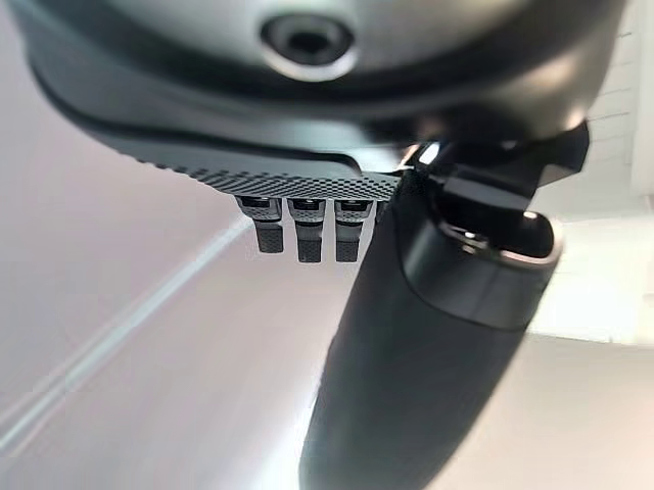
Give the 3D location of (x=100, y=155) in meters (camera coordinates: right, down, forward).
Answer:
(-0.454, -0.191, 0.584)

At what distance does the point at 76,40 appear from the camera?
1.65 inches

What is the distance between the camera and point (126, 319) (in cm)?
67.0

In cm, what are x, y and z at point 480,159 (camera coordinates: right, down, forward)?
(2.6, -1.8, 5.7)

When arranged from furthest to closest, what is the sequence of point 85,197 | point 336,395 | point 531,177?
point 85,197 > point 336,395 > point 531,177

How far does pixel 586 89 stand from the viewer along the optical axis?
4.9 centimetres

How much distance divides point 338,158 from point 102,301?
0.76m

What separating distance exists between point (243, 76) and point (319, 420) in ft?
0.30

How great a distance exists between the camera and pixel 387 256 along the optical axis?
67 mm

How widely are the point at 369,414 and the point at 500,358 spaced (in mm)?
36

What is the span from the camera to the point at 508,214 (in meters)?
0.06

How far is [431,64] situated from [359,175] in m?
0.03

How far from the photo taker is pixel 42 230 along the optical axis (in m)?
0.53

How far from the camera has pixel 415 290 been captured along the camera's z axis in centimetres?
6.3

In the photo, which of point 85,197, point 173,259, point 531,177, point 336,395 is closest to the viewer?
point 531,177

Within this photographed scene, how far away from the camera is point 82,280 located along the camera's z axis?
1.942 ft

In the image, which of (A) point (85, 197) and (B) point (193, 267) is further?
(B) point (193, 267)

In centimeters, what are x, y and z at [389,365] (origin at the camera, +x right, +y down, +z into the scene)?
(1.1, 2.5, 7.2)

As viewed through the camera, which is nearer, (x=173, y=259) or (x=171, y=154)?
(x=171, y=154)

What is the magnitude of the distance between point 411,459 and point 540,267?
64 millimetres

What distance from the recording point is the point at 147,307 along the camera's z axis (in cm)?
70.4

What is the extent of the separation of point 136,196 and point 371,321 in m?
0.74
